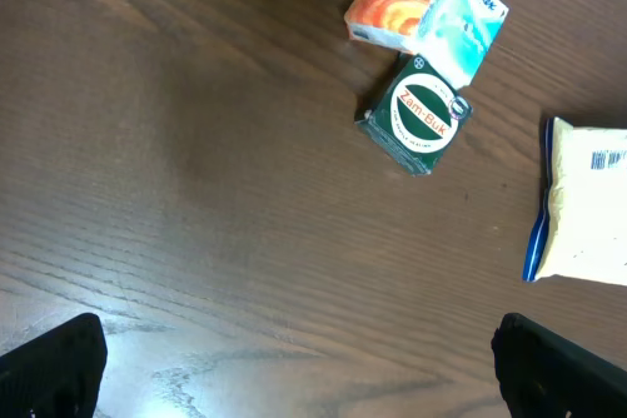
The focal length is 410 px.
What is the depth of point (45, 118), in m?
0.244
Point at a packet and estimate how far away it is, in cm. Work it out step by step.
Position in the image: (611, 237)
Opposite edges: (608, 281), (621, 130)
Size in pixels = √((621 - 608)² + (281 - 130)²) = 152 px
Actual size ≈ 12.9 cm
Depth = focal length × actual size / size in pixels = 410 × 12.9 / 152 = 34.8 cm
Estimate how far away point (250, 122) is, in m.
0.278
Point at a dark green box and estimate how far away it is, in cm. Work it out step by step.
Position in the image: (413, 123)
Opposite edges: (388, 153), (447, 83)
Size in pixels = √((447 - 388)² + (153 - 83)²) = 92 px
Actual size ≈ 6.6 cm
Depth = focal length × actual size / size in pixels = 410 × 6.6 / 92 = 29.4 cm
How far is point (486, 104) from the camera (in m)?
0.329
